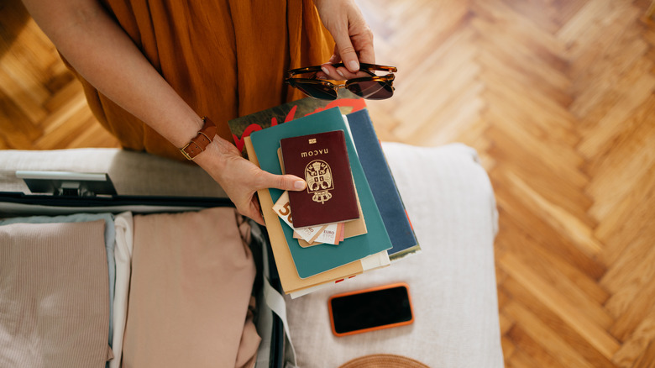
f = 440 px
How big is the smartphone at <370, 309> along its longest side?
A: 13.7 centimetres
B: 7.3 centimetres
C: 2.1 centimetres
D: 4.0 centimetres
A
Measure longest side of the sunglasses at <352, 85>.
A: 26.4 centimetres
B: 15.1 centimetres
B
Could you tell me the width of the colorful booklet at <366, 199>?
A: 12.6 centimetres
B: 22.2 centimetres
C: 39.1 centimetres
A
Planning a pinch grasp: is the smartphone at <370, 309> narrower than the 5 centimetres finger gap?
A: Yes
B: No
B
how wide the orange phone case at <369, 291> is?
A: 7.1 centimetres
B: 3.3 centimetres
C: 15.0 centimetres
A
